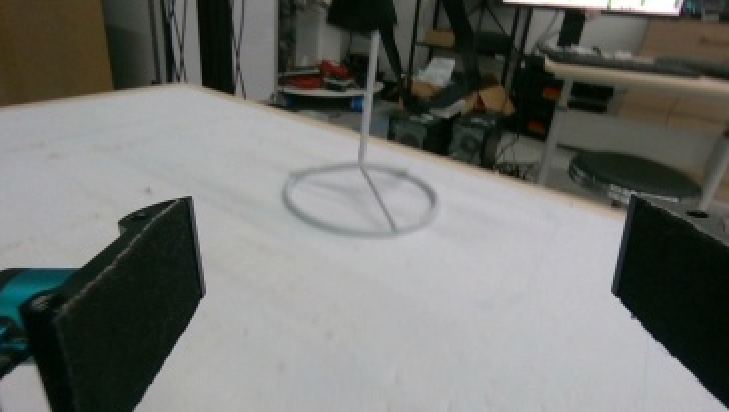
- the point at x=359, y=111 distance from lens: 3.0m
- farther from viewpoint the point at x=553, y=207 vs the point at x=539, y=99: the point at x=539, y=99
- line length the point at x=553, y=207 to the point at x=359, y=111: 2.7m
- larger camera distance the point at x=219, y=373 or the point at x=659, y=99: the point at x=659, y=99
